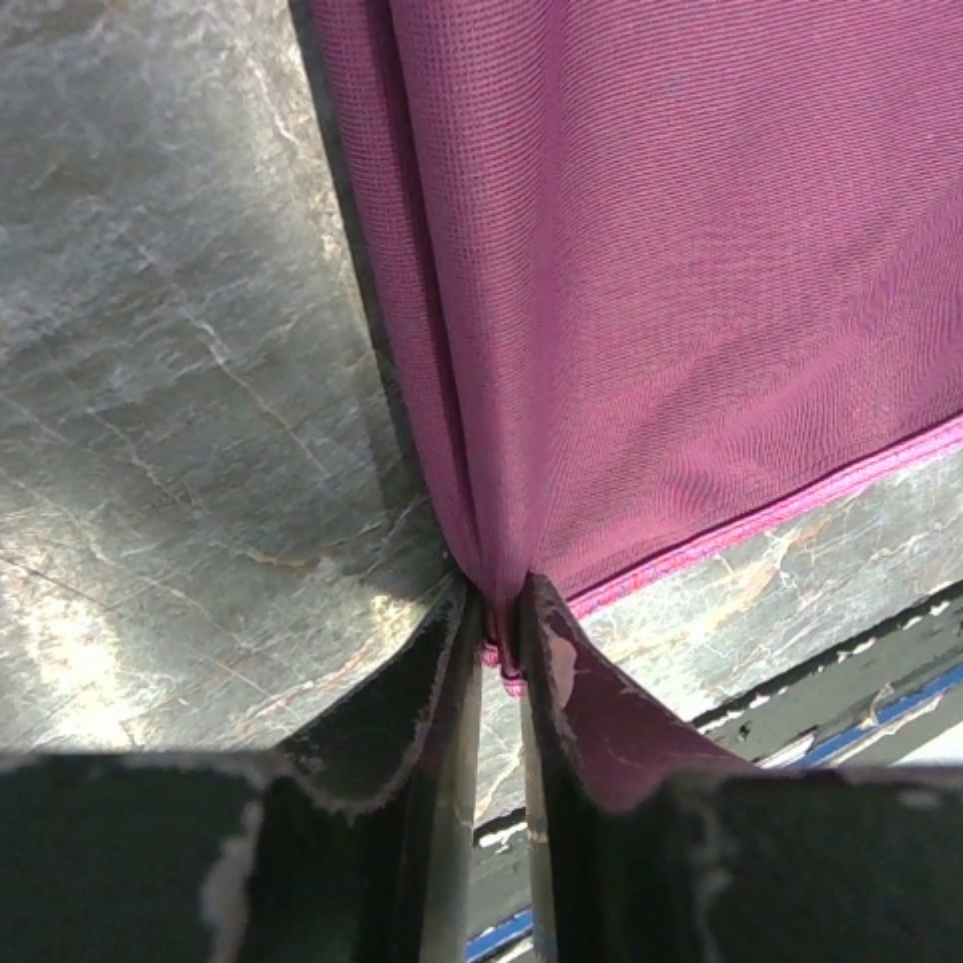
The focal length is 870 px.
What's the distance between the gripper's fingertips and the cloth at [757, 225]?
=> 7.2 centimeters.
